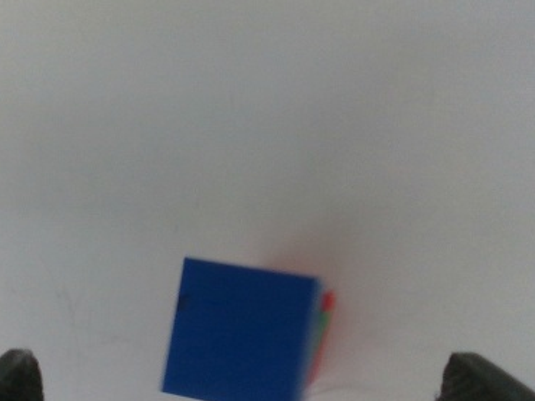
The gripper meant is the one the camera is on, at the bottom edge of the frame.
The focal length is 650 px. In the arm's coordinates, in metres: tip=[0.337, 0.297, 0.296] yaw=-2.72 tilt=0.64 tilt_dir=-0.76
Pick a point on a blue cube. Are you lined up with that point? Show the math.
Blue cube: at (240, 329)
Spot straight below the gripper: (344, 386)
Gap right in the image ≈ -0.026 m
Gap up in the image ≈ 0.021 m
Image right, in the arm's axes = (cos(yaw), sin(yaw)) = (cos(-2.72), sin(-2.72)) = (-0.912, -0.409)
Image up, in the arm's axes = (-sin(yaw), cos(yaw)) = (0.409, -0.912)
Move = gap right × image right + gap up × image up = -0.026 × (-0.912, -0.409) + 0.021 × (0.409, -0.912) = (0.032, -0.009) m
New position = tip + move = (0.337, 0.297) + (0.032, -0.009) = (0.369, 0.288) m
Distance to move = √(0.032² + (-0.009)²) = 0.033 m
Lined up (within 0.02 m)? 0.033 ≥ 0.02, so no
